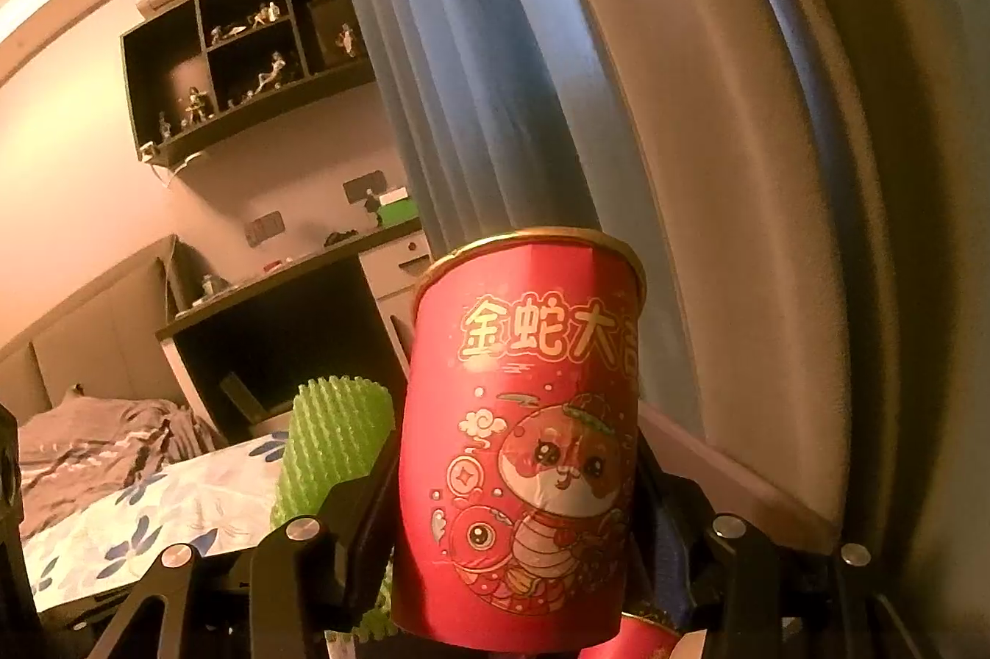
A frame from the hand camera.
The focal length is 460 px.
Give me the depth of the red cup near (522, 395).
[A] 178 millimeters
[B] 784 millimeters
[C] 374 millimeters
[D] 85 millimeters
D
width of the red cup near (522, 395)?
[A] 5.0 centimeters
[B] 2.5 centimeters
A
